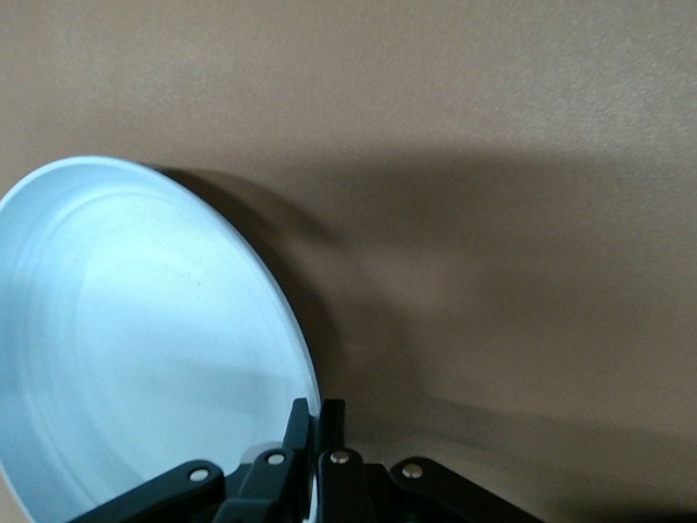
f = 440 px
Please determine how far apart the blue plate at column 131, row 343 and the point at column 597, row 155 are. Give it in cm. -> 21 centimetres
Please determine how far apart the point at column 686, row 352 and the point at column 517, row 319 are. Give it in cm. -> 5 centimetres
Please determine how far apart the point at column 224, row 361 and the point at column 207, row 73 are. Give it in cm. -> 12 centimetres
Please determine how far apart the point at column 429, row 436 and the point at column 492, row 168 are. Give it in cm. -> 10 centimetres
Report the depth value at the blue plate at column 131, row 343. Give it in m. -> About 0.21 metres from the camera.
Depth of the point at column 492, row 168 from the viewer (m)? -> Close to 0.14 metres.
